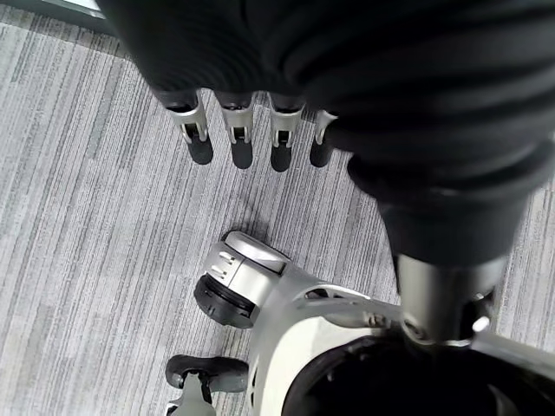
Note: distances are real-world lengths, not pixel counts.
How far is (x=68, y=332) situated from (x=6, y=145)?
411 millimetres

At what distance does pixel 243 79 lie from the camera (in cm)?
10.3

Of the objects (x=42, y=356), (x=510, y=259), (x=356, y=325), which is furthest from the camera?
(x=510, y=259)

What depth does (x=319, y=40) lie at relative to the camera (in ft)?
0.23

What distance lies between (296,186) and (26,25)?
676 mm

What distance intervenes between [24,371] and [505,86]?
833 millimetres

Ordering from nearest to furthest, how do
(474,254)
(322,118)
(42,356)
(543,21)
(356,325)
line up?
(543,21) → (474,254) → (356,325) → (322,118) → (42,356)

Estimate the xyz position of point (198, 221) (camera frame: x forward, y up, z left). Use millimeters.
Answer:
(610, 4, 192)

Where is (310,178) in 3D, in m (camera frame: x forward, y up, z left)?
(0.654, 0.110, -0.066)

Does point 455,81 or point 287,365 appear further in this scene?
point 287,365

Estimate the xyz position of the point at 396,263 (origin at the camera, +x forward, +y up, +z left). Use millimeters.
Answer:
(88, -13, -37)

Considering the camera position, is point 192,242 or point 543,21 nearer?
point 543,21

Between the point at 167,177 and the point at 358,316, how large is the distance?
558mm

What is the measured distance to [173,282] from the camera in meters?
0.60

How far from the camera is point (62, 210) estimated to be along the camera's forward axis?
1.862 feet

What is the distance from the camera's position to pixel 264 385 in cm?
19.3

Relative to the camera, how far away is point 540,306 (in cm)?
75.4

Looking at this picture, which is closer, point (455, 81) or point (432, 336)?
point (455, 81)

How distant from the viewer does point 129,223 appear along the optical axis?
0.59 metres

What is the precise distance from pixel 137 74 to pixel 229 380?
2.296 ft

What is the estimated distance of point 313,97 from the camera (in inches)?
3.46

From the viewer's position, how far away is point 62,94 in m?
0.57

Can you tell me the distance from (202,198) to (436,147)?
58.8 cm
